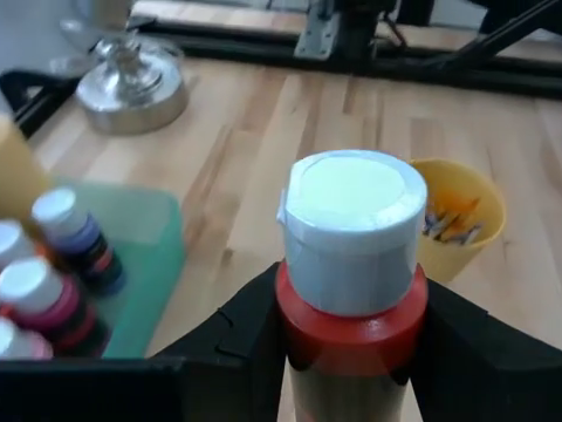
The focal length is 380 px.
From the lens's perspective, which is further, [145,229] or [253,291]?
[145,229]

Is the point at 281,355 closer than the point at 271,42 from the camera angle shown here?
Yes

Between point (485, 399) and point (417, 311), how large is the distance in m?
0.02

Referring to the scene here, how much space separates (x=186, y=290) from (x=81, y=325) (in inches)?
3.49

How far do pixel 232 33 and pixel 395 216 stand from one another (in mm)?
610

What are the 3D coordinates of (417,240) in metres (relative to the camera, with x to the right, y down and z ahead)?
(0.025, 0.006, 0.069)

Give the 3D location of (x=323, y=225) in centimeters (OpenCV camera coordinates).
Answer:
(0.7, 0.2, 6.0)

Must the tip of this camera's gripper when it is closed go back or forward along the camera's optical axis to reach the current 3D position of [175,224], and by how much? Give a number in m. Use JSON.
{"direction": "forward", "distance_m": 0.199}

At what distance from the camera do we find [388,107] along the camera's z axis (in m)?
0.50

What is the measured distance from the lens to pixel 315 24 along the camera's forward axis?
57.7 centimetres

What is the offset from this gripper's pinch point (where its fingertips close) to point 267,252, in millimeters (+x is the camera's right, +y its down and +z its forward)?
(-30, 19, 248)

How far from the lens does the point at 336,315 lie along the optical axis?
2.82 inches

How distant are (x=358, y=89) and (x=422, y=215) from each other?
497 mm

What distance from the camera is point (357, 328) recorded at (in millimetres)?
71

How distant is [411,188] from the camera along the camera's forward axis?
0.218 feet

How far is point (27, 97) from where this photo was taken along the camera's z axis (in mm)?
499

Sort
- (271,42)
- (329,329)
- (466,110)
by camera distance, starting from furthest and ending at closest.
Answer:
(271,42) > (466,110) > (329,329)

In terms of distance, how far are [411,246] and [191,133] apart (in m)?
0.44

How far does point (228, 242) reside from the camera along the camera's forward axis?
1.194ft

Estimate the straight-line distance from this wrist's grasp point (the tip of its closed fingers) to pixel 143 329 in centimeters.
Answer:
22.2

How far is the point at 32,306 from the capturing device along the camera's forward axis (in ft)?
0.75

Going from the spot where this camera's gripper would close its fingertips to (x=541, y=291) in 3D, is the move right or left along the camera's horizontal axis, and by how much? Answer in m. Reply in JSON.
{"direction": "right", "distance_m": 0.216}

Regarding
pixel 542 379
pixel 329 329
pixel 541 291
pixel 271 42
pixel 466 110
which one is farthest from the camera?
pixel 271 42

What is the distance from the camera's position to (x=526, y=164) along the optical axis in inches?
16.69

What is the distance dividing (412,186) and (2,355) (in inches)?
8.95

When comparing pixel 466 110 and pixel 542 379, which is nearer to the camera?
pixel 542 379

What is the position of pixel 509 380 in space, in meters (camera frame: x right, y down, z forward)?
(0.033, 0.024, 0.051)
